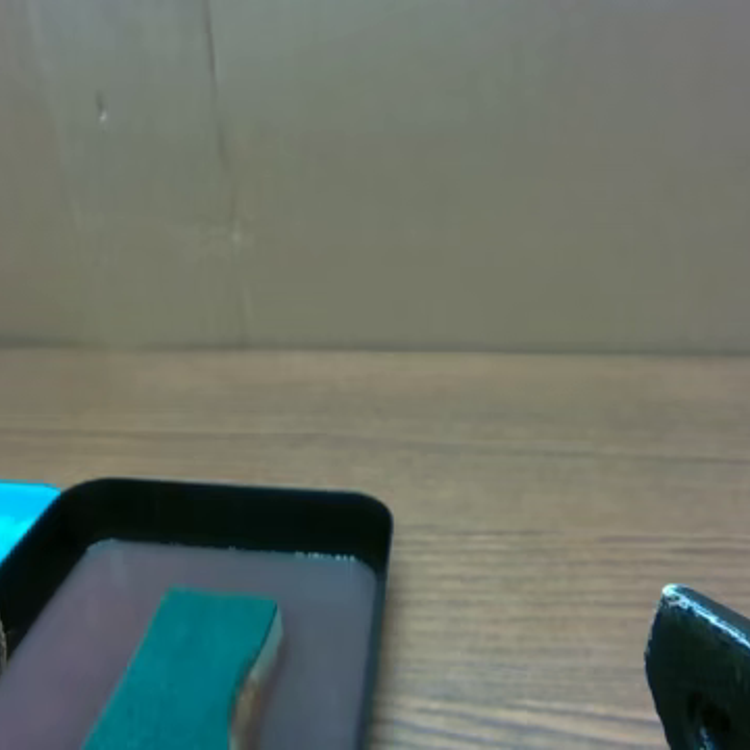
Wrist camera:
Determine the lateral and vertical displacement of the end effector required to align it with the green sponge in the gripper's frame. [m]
left by 0.054m, down by 0.151m
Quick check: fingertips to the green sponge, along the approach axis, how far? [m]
0.109m
